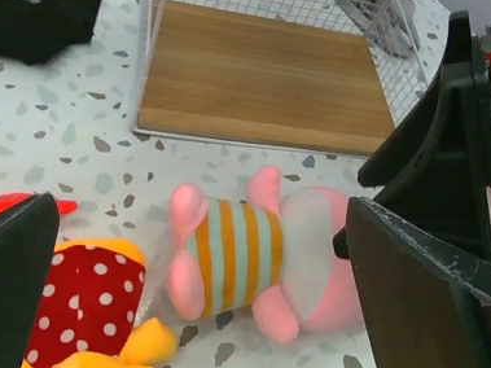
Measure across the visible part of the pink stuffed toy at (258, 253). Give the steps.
Real span ≈ 12.1 cm
Opposite edges: (250, 179), (268, 336)
Apparent span = sqrt((268 - 250)^2 + (336 - 179)^2) = 158 px
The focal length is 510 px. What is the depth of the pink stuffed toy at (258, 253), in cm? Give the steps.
Distance = focal length * real span / apparent span = 510 * 12.1 / 158 = 39.1 cm
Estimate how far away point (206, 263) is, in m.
0.36
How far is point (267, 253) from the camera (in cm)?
37.4
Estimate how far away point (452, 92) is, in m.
0.20
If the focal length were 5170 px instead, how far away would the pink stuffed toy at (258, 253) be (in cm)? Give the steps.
Distance = focal length * real span / apparent span = 5170 * 12.1 / 158 = 395.9 cm
